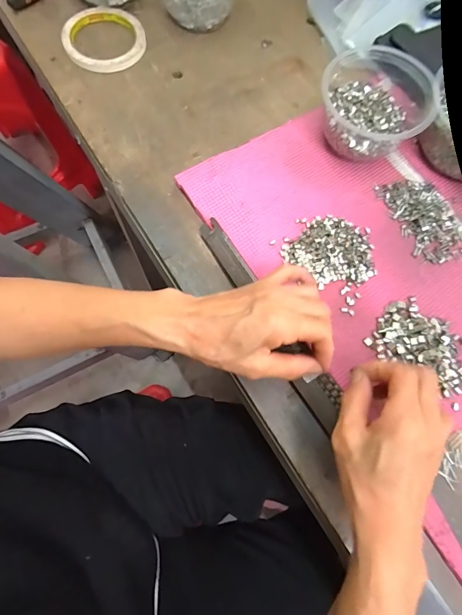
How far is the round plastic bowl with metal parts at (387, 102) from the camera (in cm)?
37.4
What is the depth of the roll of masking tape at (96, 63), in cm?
43.3
